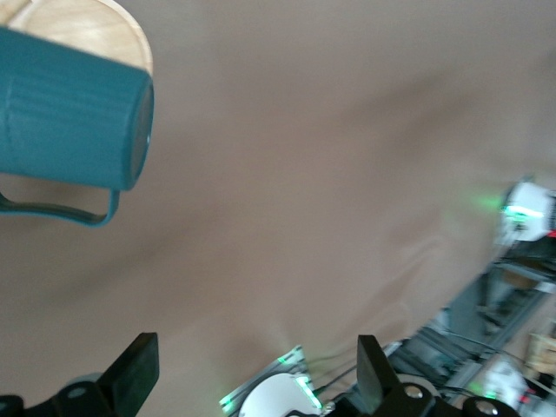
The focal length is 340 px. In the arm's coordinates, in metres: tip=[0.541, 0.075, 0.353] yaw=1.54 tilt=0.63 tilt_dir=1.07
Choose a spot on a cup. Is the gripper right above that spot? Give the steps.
Cup: at (70, 130)
Where the gripper would land: (127, 182)
Error right in the picture: about -0.056 m
Error up in the picture: about 0.093 m
Picture right, in the arm's axes = (cos(yaw), sin(yaw)) = (cos(1.54), sin(1.54)) = (0.031, 1.000)
Picture up, in the arm's axes = (-sin(yaw), cos(yaw)) = (-1.000, 0.031)
Move = error right * picture right + error up * picture up = -0.056 * (0.031, 1.000) + 0.093 * (-1.000, 0.031) = (-0.095, -0.053) m
Target = tip + move = (0.541, 0.075) + (-0.095, -0.053) = (0.446, 0.022) m
Distance to move = sqrt((-0.095)^2 + (-0.053)^2) = 0.109 m
Lined up (within 0.02 m)? 0.109 >= 0.02, so no
